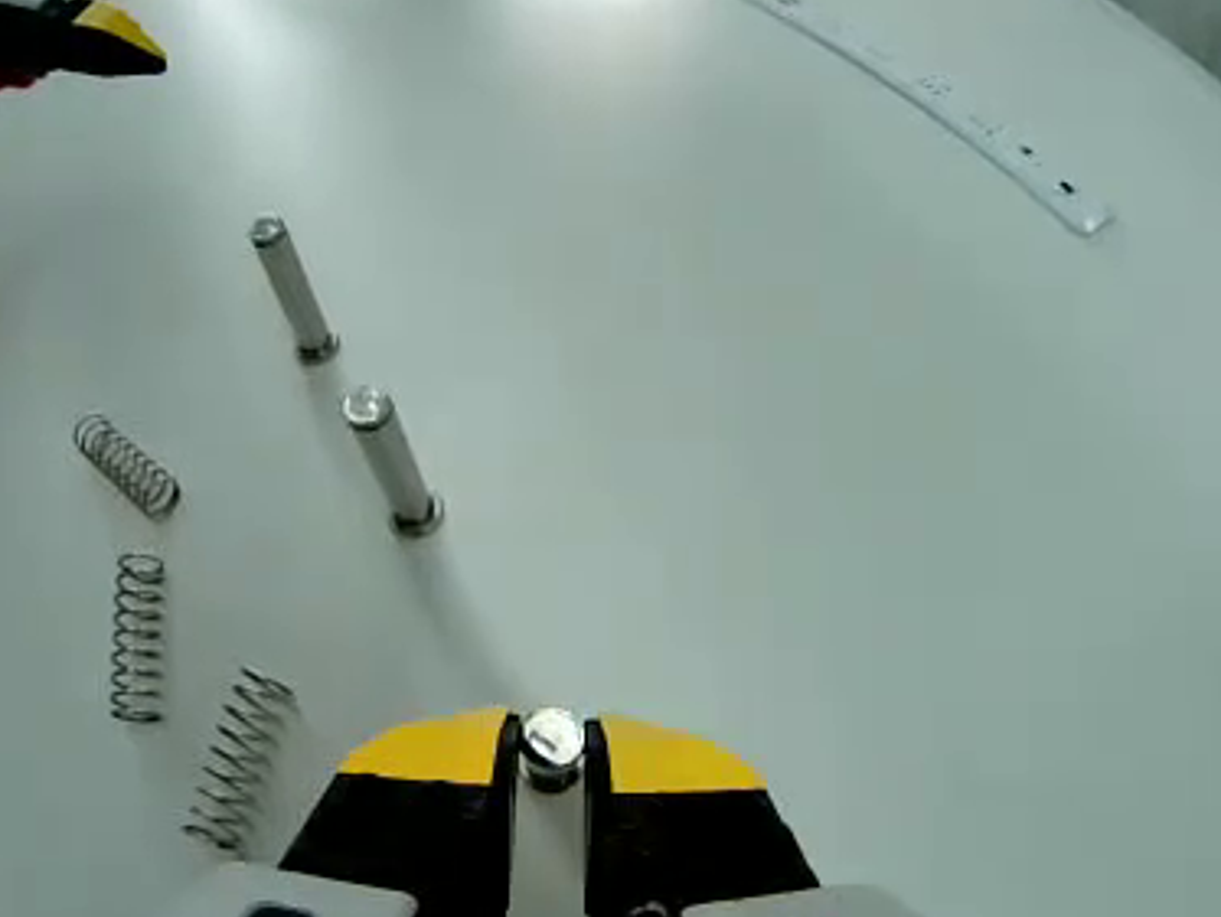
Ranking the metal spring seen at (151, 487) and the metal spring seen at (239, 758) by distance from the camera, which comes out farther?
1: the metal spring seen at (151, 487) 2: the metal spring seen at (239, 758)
1

